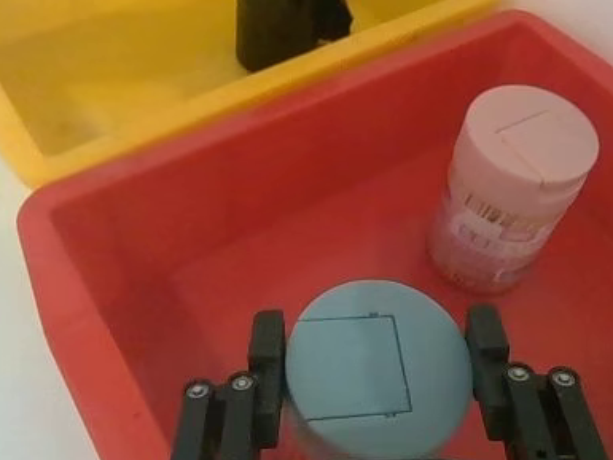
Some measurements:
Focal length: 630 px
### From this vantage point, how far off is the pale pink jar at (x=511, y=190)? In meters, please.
It's about 0.214 m away.

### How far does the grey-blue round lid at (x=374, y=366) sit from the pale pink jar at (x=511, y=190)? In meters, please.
About 0.089 m apart.

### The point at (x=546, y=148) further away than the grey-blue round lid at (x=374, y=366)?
yep

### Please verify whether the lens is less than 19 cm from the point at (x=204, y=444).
yep

